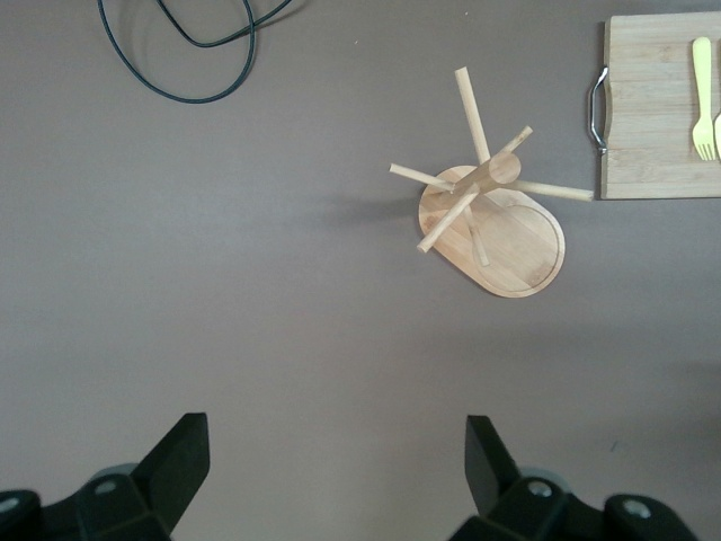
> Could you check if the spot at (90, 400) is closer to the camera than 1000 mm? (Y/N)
Y.
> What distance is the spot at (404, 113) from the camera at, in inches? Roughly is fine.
24 in.
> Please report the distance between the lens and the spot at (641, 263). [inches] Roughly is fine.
24 in.
